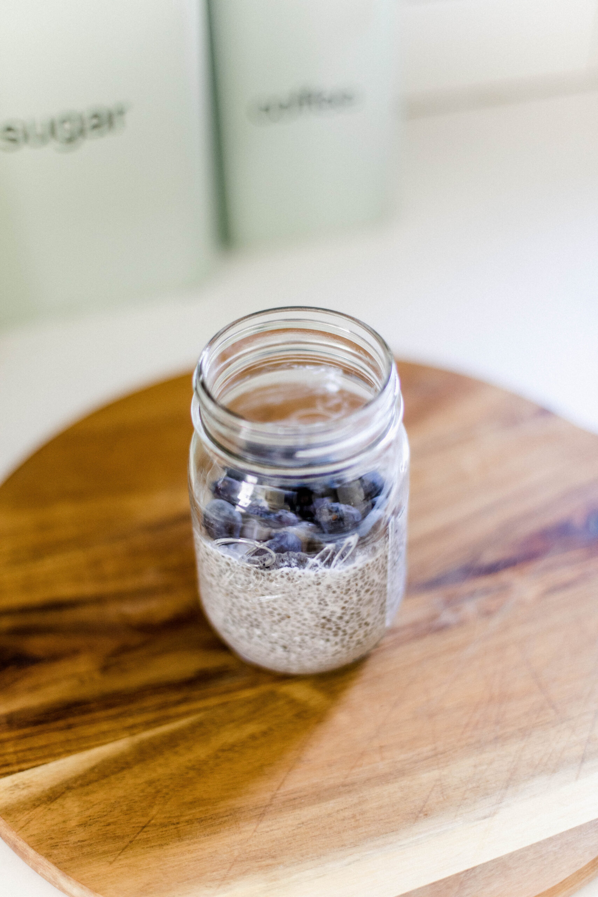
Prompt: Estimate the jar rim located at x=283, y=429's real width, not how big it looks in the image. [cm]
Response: 6.9 centimeters

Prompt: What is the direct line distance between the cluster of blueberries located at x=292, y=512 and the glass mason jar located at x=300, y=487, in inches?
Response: 0.4 inches

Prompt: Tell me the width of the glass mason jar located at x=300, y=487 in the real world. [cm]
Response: 7.7 centimeters

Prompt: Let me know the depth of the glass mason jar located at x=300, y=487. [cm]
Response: 45.5 centimeters

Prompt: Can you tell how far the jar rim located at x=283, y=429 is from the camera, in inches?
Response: 17.2 inches

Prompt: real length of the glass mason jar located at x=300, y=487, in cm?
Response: 13.0 centimeters

